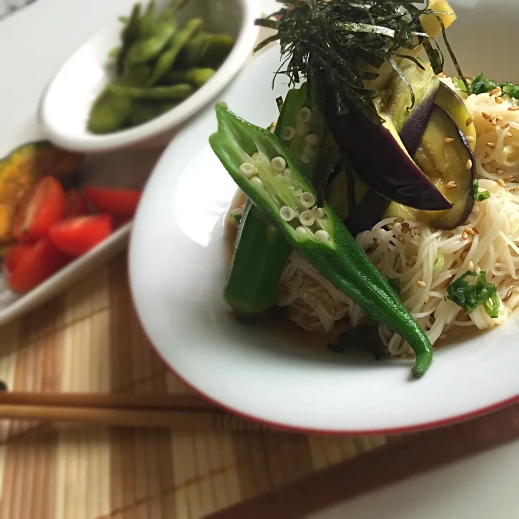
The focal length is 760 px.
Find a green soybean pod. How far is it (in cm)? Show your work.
Position in the image: (152, 91)
Opposite edges: (108, 90), (192, 92)
Size in the image = sqrt((192 - 108)^2 + (92 - 90)^2) = 84 px
Actual size: about 4.0 cm
Distance from the camera = focal length * actual size / size in the image = 760 * 4.0 / 84 = 36.2 cm
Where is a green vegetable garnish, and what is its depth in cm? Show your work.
Position in the image: (311, 224)
Opposite edges: (215, 107), (430, 364)
Size in the image = sqrt((430 - 215)^2 + (364 - 107)^2) = 335 px
Actual size: about 10.5 cm
Distance from the camera = focal length * actual size / size in the image = 760 * 10.5 / 335 = 23.8 cm
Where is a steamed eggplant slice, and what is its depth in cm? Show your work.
Position in the image: (384, 160)
Opposite edges: (324, 104), (439, 210)
Size in the image = sqrt((439 - 324)^2 + (210 - 104)^2) = 156 px
Actual size: about 4.9 cm
Distance from the camera = focal length * actual size / size in the image = 760 * 4.9 / 156 = 23.9 cm
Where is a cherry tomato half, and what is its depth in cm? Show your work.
Position in the image: (39, 211)
Opposite edges: (20, 241), (58, 181)
Size in the image = sqrt((58 - 20)^2 + (241 - 181)^2) = 71 px
Actual size: about 3.2 cm
Distance from the camera = focal length * actual size / size in the image = 760 * 3.2 / 71 = 34.3 cm
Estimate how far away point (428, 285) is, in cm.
25.2
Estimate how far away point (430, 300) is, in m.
0.25
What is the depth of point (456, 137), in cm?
24.5
